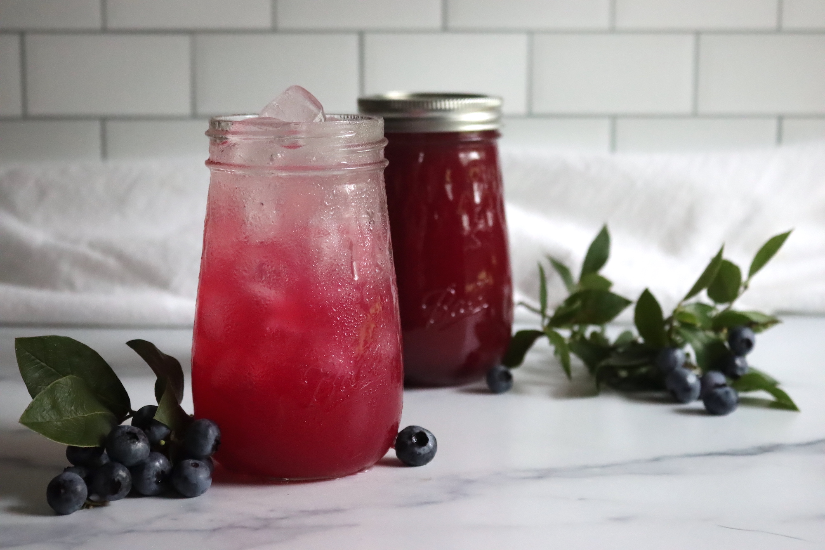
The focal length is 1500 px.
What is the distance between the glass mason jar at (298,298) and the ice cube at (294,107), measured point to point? 7.9 centimetres
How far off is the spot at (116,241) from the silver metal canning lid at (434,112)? 29.6 centimetres
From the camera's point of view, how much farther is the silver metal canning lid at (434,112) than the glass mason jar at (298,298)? 12.1 centimetres
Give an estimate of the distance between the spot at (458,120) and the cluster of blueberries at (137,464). 23.7 centimetres
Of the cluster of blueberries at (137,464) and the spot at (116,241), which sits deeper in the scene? The spot at (116,241)
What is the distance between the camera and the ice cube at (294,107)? 60.9 centimetres
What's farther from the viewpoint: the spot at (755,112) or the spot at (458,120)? The spot at (755,112)
